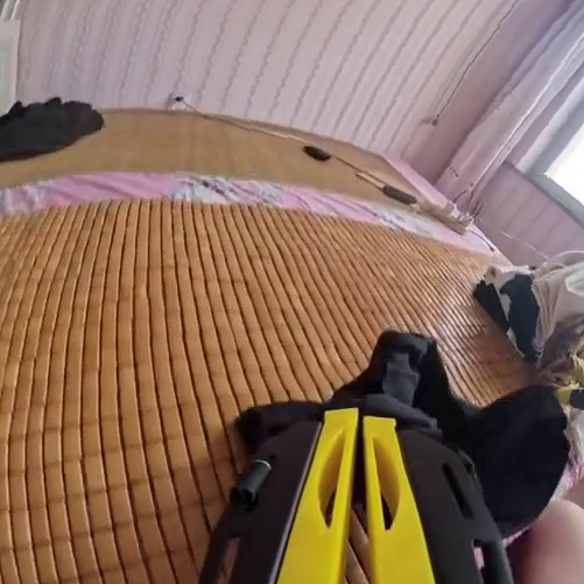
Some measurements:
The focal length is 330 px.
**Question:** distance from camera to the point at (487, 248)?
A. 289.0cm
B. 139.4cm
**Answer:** B. 139.4cm

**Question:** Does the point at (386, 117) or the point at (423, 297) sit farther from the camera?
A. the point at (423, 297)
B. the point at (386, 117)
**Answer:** B. the point at (386, 117)

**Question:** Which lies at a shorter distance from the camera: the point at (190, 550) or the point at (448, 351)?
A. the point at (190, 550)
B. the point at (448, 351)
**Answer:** A. the point at (190, 550)

